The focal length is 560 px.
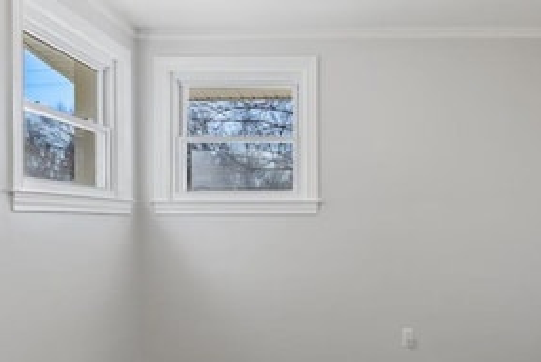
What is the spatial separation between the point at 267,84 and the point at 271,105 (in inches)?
5.9

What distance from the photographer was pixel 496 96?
12.2 ft

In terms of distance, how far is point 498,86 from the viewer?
3727 millimetres

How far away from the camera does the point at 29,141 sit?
123 inches

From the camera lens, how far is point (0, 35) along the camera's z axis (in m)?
2.82

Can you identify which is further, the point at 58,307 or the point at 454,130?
the point at 454,130

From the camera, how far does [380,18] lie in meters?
3.67

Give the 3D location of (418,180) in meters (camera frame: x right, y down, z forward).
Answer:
(1.03, -0.01, 3.80)

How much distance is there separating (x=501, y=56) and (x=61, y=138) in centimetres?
280

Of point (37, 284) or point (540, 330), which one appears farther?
point (540, 330)

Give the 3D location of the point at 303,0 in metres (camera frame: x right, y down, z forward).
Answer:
(0.22, -1.06, 3.47)

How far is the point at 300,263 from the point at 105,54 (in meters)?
1.81

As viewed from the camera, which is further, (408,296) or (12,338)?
(408,296)

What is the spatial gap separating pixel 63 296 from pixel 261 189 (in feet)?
4.82

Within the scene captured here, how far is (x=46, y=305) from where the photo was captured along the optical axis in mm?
3034

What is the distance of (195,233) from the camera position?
160 inches

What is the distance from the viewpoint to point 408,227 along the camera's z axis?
3.78 meters

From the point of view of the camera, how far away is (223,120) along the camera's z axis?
13.7ft

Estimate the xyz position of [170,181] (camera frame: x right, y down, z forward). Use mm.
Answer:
(-658, 19, 4137)

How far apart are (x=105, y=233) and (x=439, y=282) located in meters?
2.16

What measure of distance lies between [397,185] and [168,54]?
1.83 meters
